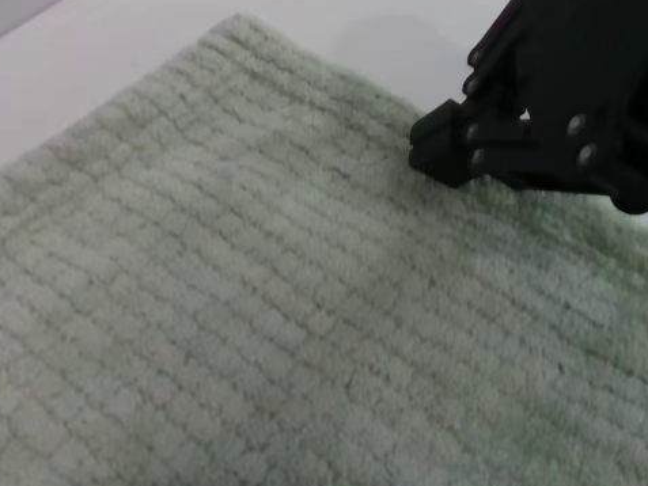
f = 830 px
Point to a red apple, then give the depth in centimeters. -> No red apple in view, so I can't say.
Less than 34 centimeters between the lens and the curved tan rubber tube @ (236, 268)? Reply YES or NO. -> The camera can't see the curved tan rubber tube from here.
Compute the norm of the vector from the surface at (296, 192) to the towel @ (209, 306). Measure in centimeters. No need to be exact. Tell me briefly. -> 5 centimeters or so.
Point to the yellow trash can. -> I can't tell, because I don't see any yellow trash can.
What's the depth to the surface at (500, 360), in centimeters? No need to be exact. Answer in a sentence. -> The depth is 23 centimeters.
